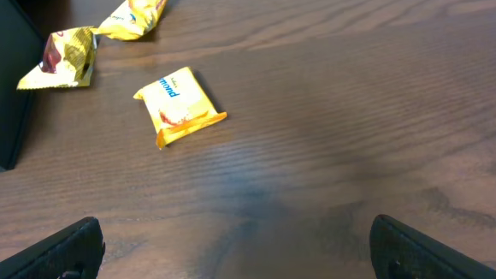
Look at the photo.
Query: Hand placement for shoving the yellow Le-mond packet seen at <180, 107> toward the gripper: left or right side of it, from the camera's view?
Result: left
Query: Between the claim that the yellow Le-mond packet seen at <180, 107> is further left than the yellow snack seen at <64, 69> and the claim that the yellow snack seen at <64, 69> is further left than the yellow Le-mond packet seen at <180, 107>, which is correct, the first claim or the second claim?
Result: the second claim
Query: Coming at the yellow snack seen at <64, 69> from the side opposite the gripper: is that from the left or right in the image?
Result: left
